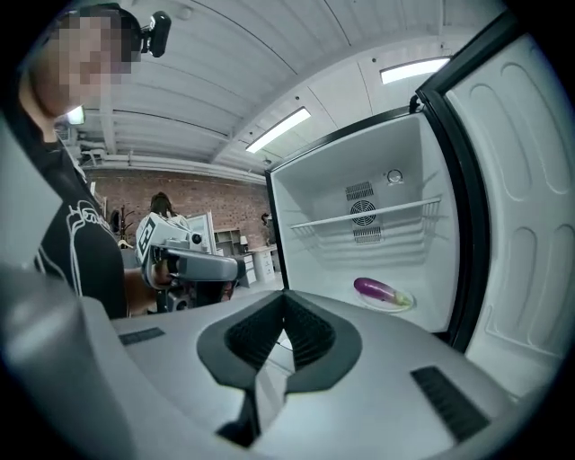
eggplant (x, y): (375, 288)
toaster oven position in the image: Not in frame.
